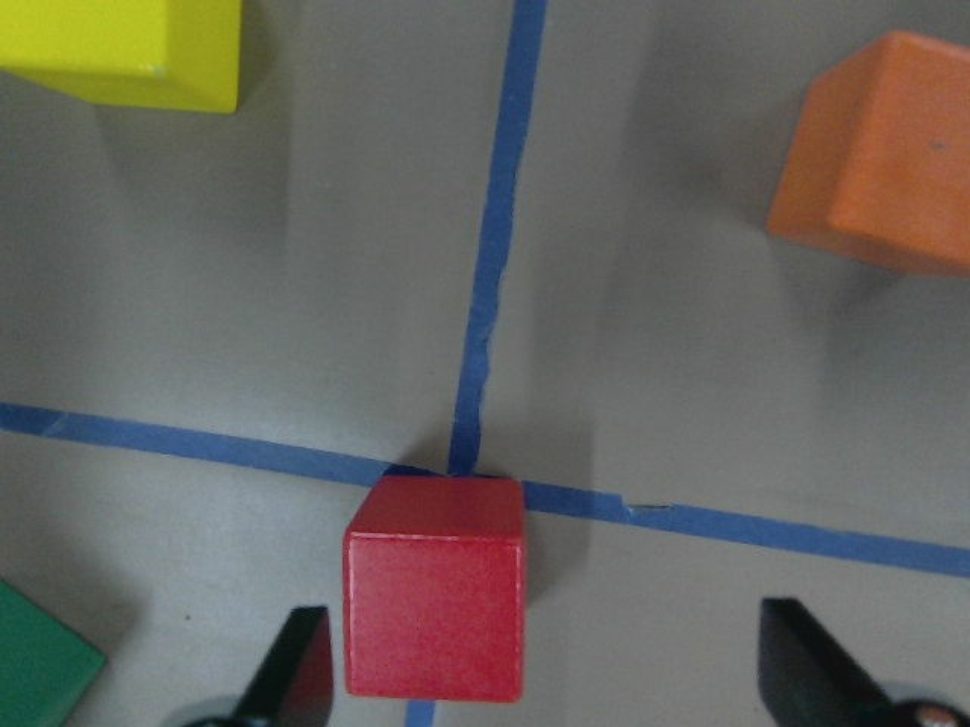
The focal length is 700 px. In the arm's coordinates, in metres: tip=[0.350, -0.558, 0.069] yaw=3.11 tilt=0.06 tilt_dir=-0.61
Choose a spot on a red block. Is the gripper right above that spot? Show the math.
Red block: at (432, 544)
Where the gripper would land: (534, 516)
Offset right in the image ≈ -0.028 m
Offset up in the image ≈ 0.007 m (as if seen from straight overhead; perspective puts the point's pixel below the landing spot)
Image right, in the arm's axes = (cos(yaw), sin(yaw)) = (cos(3.11), sin(3.11)) = (-1.000, 0.032)
Image up, in the arm's axes = (-sin(yaw), cos(yaw)) = (-0.032, -1.000)
Move = offset right × image right + offset up × image up = -0.028 × (-1.000, 0.032) + 0.007 × (-0.032, -1.000) = (0.028, -0.008) m
New position = tip + move = (0.350, -0.558) + (0.028, -0.008) = (0.378, -0.566) m
Distance to move = √(0.028² + (-0.008)²) = 0.029 m
Lined up (within 0.02 m)? 0.029 ≥ 0.02, so no
